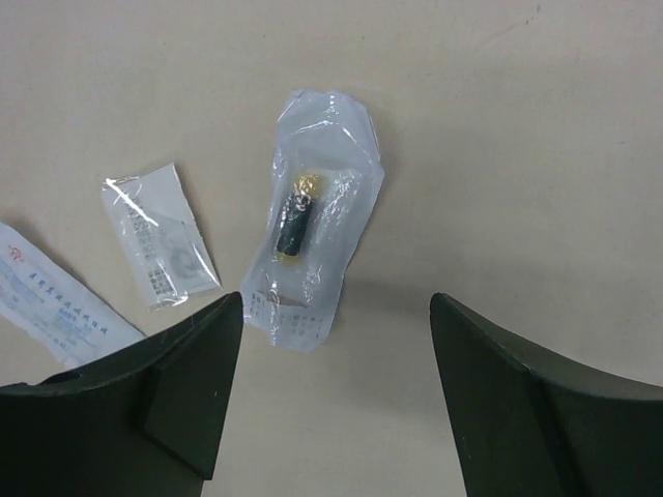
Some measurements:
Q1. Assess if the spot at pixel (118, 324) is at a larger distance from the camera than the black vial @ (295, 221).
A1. yes

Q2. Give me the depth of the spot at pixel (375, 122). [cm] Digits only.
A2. 17.1

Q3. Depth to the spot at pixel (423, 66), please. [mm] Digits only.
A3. 162

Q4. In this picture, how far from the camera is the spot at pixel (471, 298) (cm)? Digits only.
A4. 17.5

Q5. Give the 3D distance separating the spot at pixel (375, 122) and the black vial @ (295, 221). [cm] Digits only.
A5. 5.5

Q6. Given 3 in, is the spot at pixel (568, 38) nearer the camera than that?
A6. no

